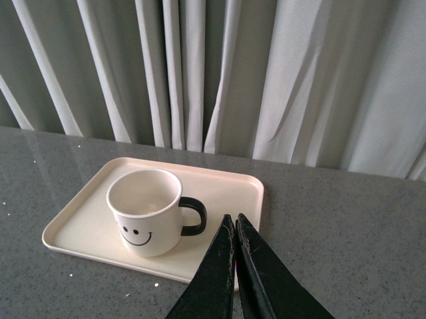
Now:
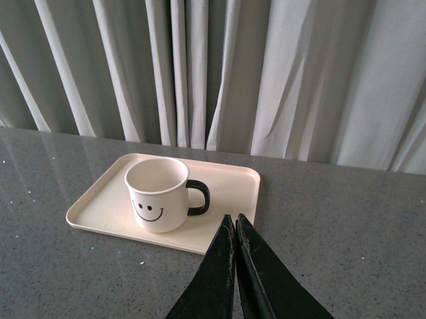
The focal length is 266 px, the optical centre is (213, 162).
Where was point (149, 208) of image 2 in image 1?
[135, 232]
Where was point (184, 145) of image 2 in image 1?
[180, 147]
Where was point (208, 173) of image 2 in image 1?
[205, 181]
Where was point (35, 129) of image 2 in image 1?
[17, 127]
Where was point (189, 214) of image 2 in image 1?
[183, 234]
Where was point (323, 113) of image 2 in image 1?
[335, 115]
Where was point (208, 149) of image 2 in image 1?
[206, 151]
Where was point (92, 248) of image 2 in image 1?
[70, 276]
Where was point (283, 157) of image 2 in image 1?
[289, 161]
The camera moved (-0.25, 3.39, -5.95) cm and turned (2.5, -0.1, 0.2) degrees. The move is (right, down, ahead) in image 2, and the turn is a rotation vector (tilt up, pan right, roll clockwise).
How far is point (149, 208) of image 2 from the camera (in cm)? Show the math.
Match in image 1: (135, 232)
Lens distortion: small
Without the rotation = (135, 232) rotated by (-2.5, 0.1, -0.2) degrees = (135, 245)
Disparity in y = 245 - 208 = 37 px
Pixels from centre = 245 - 162 = 83 px
Depth = (focal length · move down - pixels from centre · move ahead) / disparity = (266 · 3.39 - 83 · (-5.95)) / 37 = (901.74 - (-493.85)) / 37 = 1395.59 / 37 = 37.7 cm
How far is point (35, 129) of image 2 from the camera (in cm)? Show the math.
Match in image 1: (17, 127)
Lens distortion: small
Without the rotation = (17, 127) rotated by (-2.5, 0.1, -0.2) degrees = (19, 139)
Disparity in x = 19 - 35 = -16 px
Pixels from centre = 19 - 213 = -194 px
Depth = (focal length · move right - pixels from centre · move ahead) / disparity = (266 · (-0.25) - (-194) · (-5.95)) / (-16) = (-66.5 - 1154.3) / (-16) = -1220.8 / (-16) = 76.3 cm
